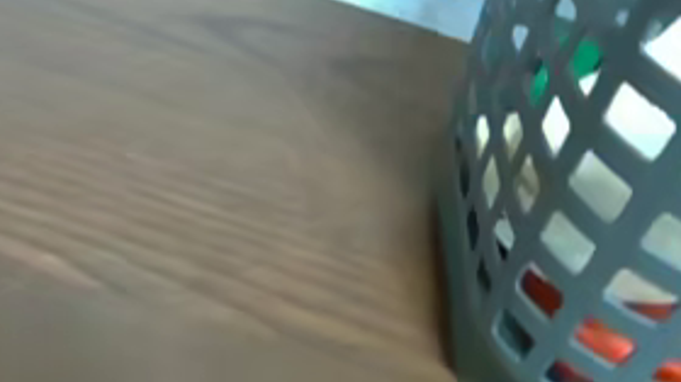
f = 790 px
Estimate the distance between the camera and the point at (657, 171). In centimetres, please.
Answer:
~22.2 cm.
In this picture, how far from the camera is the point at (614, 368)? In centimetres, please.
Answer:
~26.0 cm.
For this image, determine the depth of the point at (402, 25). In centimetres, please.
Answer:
~60.5 cm.
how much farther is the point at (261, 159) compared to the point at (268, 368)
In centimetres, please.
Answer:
~11.1 cm.
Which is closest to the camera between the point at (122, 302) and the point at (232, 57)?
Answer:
The point at (122, 302).
